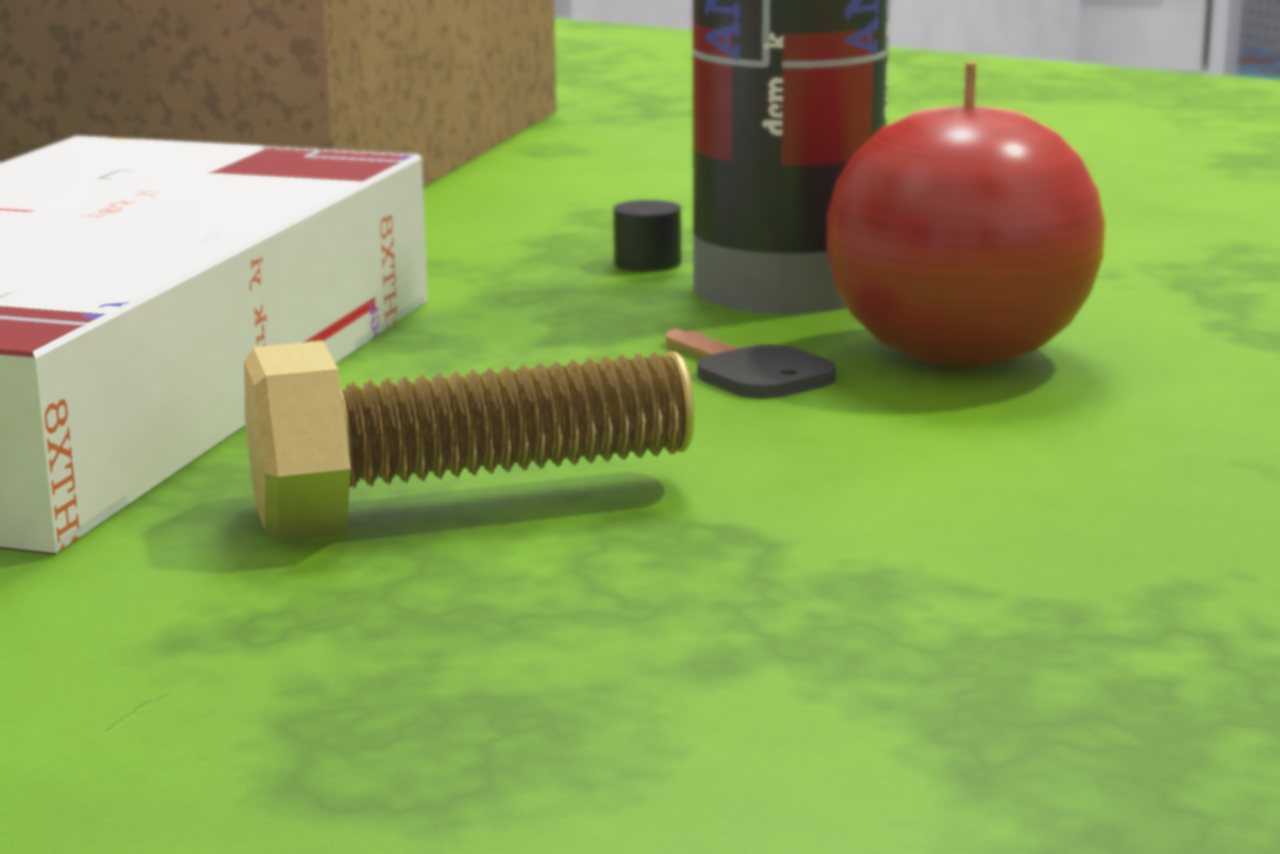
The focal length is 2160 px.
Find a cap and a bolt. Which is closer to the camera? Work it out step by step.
Cap: pixel (647, 235), depth ~ 56.1 cm
Bolt: pixel (441, 425), depth ~ 39.1 cm
Comparison: 39.1 < 56.1
Closer to the camera: bolt
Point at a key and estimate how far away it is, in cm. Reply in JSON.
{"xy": [754, 366], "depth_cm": 47.4}
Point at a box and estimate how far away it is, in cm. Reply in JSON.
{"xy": [175, 304], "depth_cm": 41.5}
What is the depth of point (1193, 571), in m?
0.37
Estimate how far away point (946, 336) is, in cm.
46.2
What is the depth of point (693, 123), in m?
0.53
